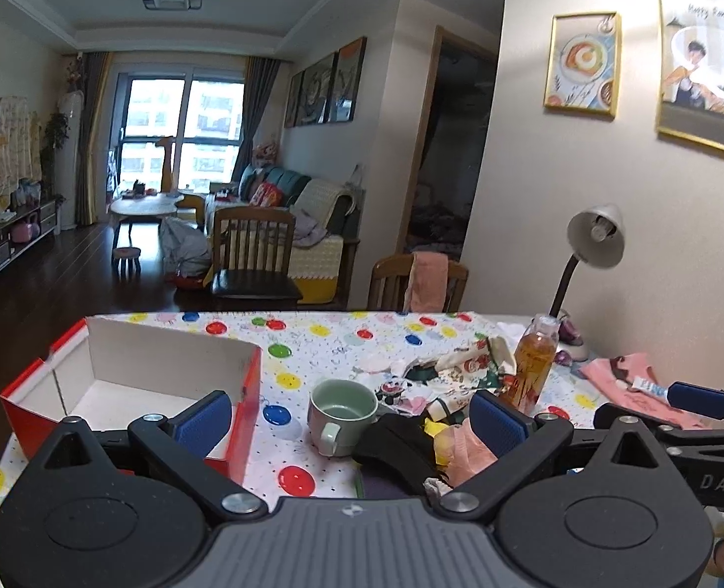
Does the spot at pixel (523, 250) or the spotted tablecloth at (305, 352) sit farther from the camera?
spot at pixel (523, 250)
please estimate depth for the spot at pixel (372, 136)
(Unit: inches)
87.8
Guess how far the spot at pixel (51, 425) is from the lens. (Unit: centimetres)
24.7
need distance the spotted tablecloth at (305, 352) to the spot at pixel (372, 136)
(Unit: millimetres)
1918
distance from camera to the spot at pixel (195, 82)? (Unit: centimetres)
391.7
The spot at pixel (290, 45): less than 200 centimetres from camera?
No
